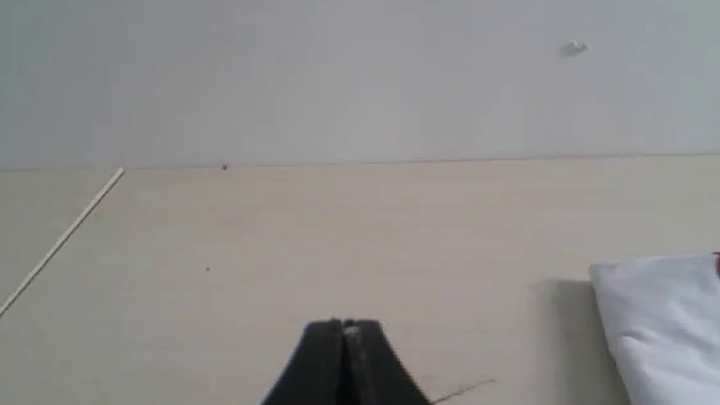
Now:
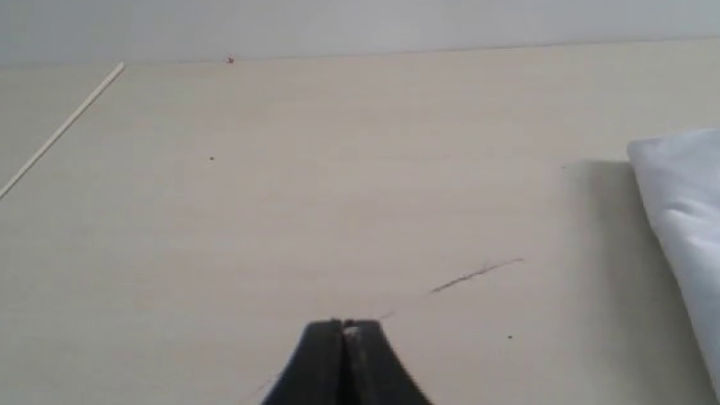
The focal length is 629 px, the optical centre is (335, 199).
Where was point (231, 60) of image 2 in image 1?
[224, 167]
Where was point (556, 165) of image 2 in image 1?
[525, 284]
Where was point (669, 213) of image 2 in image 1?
[625, 340]
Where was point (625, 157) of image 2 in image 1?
[587, 276]
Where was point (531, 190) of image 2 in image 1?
[502, 309]
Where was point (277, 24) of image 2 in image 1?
[268, 136]
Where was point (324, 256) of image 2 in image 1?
hidden
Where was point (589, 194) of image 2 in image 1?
[555, 314]
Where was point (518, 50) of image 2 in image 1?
[490, 164]
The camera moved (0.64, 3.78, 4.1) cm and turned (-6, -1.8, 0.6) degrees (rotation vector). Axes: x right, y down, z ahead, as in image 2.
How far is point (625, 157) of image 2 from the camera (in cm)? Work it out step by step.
Match in image 1: (587, 276)
Lens distortion: small
With the camera's turn undone = (587, 276) rotated by (6, 1.8, -0.6) degrees = (609, 208)
Disparity in y = 208 - 157 = 51 px
Pixels from centre = 208 - 199 = 9 px
Depth = (focal length · move down - pixels from centre · move ahead) / disparity = (629 · 3.78 - 9 · 4.1) / 51 = (2377.62 - 36.9) / 51 = 2340.72 / 51 = 45.9 cm
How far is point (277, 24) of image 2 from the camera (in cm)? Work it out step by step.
Match in image 1: (268, 136)
Lens distortion: small
With the camera's turn undone = (268, 136) rotated by (6, 1.8, -0.6) degrees = (286, 69)
Disparity in y = 69 - 24 = 45 px
Pixels from centre = 69 - 199 = -130 px
Depth = (focal length · move down - pixels from centre · move ahead) / disparity = (629 · 3.78 - (-130) · 4.1) / 45 = (2377.62 - (-533)) / 45 = 2910.62 / 45 = 64.7 cm
